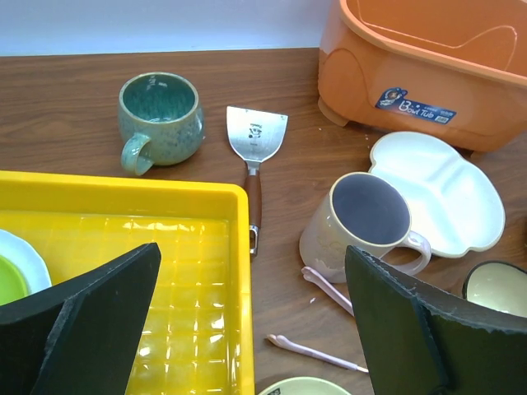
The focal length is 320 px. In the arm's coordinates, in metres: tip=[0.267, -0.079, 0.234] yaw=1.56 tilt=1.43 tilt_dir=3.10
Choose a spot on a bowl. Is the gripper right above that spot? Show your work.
Bowl: at (300, 383)
Spot straight below the gripper: (222, 340)
Offset right in the image ≈ 0.075 m
Offset up in the image ≈ -0.039 m
Image right, in the arm's axes = (cos(yaw), sin(yaw)) = (cos(1.56), sin(1.56)) = (0.011, 1.000)
Image up, in the arm's axes = (-sin(yaw), cos(yaw)) = (-1.000, 0.011)
Move = offset right × image right + offset up × image up = 0.075 × (0.011, 1.000) + (-0.039) × (-1.000, 0.011) = (0.040, 0.075) m
New position = tip + move = (0.267, -0.079) + (0.040, 0.075) = (0.307, -0.004) m
Distance to move = √(0.040² + 0.075²) = 0.085 m
Lined up (within 0.02 m)? 0.085 ≥ 0.02, so no
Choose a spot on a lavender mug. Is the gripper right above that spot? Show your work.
Lavender mug: at (363, 213)
Spot straight below the gripper: (222, 340)
Offset right in the image ≈ 0.150 m
Offset up in the image ≈ 0.131 m
Image right, in the arm's axes = (cos(yaw), sin(yaw)) = (cos(1.56), sin(1.56)) = (0.011, 1.000)
Image up, in the arm's axes = (-sin(yaw), cos(yaw)) = (-1.000, 0.011)
Move = offset right × image right + offset up × image up = 0.150 × (0.011, 1.000) + 0.131 × (-1.000, 0.011) = (-0.129, 0.151) m
New position = tip + move = (0.267, -0.079) + (-0.129, 0.151) = (0.138, 0.072) m
Distance to move = √((-0.129)² + 0.151²) = 0.199 m
Lined up (within 0.02 m)? 0.199 ≥ 0.02, so no
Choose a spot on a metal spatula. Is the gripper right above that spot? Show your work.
Metal spatula: at (257, 132)
Spot straight below the gripper: (222, 340)
Offset right in the image ≈ 0.029 m
Offset up in the image ≈ 0.281 m
Image right, in the arm's axes = (cos(yaw), sin(yaw)) = (cos(1.56), sin(1.56)) = (0.011, 1.000)
Image up, in the arm's axes = (-sin(yaw), cos(yaw)) = (-1.000, 0.011)
Move = offset right × image right + offset up × image up = 0.029 × (0.011, 1.000) + 0.281 × (-1.000, 0.011) = (-0.281, 0.032) m
New position = tip + move = (0.267, -0.079) + (-0.281, 0.032) = (-0.014, -0.047) m
Distance to move = √((-0.281)² + 0.032²) = 0.283 m
Lined up (within 0.02 m)? 0.283 ≥ 0.02, so no
